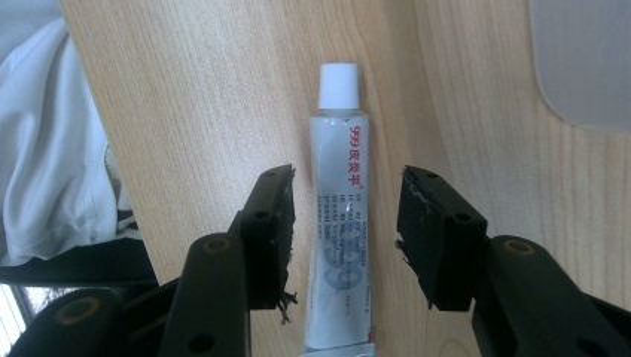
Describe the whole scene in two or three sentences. A white tube with red and dark printing lies on a light wood-grain surface, between two black gripper fingers with ragged inner edges. White fabric is visible on the left beyond the edge of the surface. Part of a pale, rounded-corner object shows at the top right.
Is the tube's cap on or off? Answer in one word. On
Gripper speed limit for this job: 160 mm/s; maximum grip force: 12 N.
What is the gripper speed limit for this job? 160 mm/s
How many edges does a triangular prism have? A triangular prism has nine edges.
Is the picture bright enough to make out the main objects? Yes, the lighting is bright enough to see the main objects clearly.
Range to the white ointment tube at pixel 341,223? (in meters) 0.124 m.
